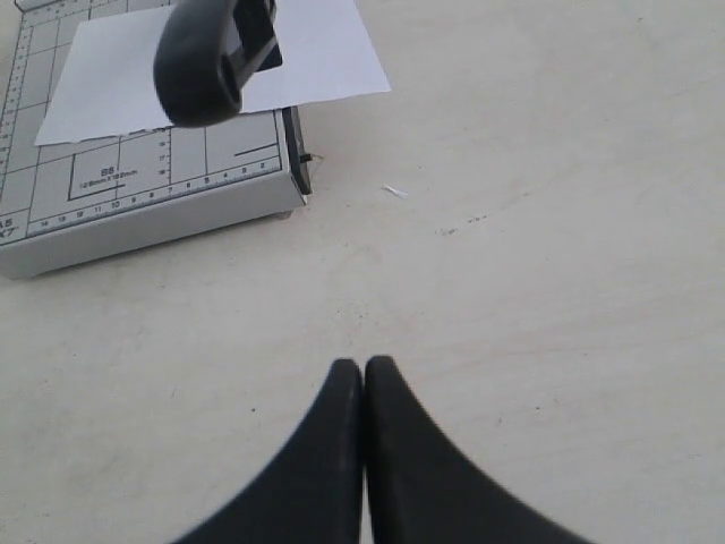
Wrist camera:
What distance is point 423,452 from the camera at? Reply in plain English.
8.0 centimetres from the camera.
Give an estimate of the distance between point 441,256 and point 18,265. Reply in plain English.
Around 23.4 centimetres.
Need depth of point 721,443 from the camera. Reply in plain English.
It's about 22.3 centimetres away.
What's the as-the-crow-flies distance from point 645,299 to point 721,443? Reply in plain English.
Roughly 6.5 centimetres.
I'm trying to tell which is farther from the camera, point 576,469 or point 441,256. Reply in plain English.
Farther: point 441,256
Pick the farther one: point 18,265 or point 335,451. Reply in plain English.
Point 18,265 is the more distant one.
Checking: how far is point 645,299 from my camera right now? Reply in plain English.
Looks like 25.6 centimetres.
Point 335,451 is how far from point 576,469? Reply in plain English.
I get 18.4 centimetres.
